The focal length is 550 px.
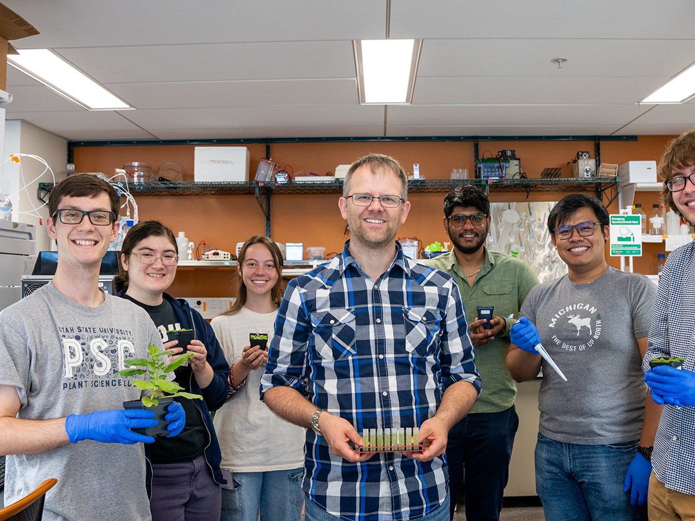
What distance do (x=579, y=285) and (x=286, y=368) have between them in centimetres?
116

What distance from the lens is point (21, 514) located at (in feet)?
3.95

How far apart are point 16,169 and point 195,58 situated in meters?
2.28

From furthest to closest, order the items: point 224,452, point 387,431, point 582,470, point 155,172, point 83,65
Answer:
point 155,172 > point 83,65 > point 224,452 > point 582,470 > point 387,431

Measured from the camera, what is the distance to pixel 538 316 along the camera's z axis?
6.93ft

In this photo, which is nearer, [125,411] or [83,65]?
[125,411]

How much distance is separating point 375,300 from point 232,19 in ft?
6.88

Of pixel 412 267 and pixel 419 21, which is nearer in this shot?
pixel 412 267

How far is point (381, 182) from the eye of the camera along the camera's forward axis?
1457 millimetres

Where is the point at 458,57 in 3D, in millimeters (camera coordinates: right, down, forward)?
(686, -1246, 3337)

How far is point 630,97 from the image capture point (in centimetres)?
403

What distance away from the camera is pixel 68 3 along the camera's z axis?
2768 millimetres

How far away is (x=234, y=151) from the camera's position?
193 inches

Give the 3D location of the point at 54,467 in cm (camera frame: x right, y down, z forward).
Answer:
(-72, 51, 141)

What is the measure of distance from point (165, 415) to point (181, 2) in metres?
2.16

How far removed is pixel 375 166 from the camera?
147 centimetres

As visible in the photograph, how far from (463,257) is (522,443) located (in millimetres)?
1582

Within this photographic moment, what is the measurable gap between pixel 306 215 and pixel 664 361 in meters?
4.05

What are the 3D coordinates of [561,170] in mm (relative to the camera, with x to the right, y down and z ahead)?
(2010, -847, 5092)

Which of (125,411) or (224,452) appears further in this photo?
(224,452)

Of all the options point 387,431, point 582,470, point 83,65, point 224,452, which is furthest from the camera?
point 83,65

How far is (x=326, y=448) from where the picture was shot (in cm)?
142

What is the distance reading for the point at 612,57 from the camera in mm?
3319
